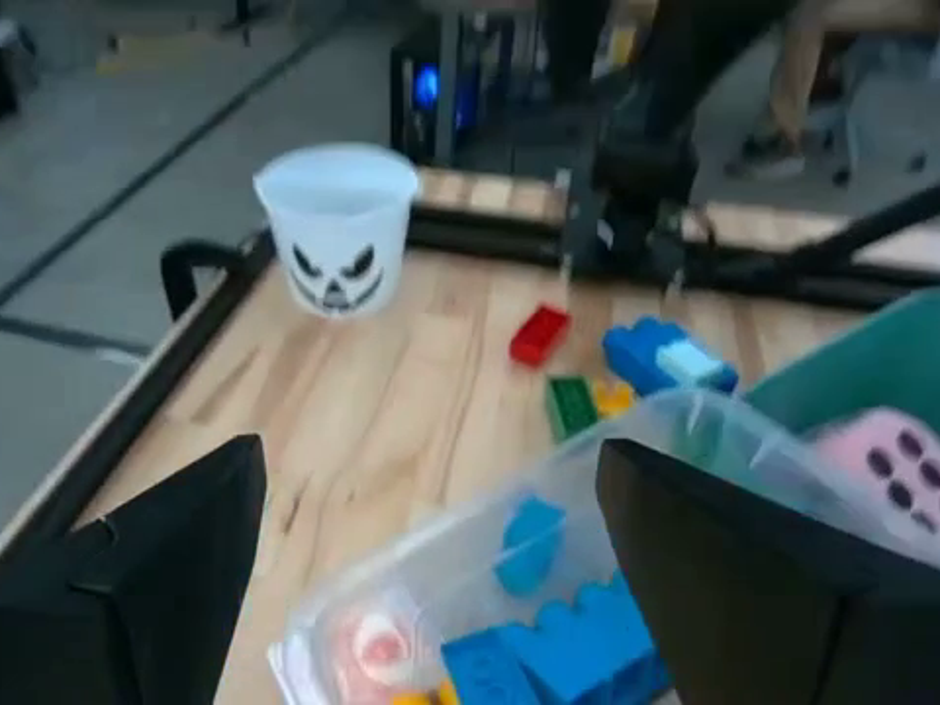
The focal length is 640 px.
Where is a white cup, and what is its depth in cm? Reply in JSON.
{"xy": [335, 232], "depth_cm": 54.7}
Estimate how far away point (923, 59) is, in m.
2.309
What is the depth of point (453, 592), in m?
0.405
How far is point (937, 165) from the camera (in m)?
2.676
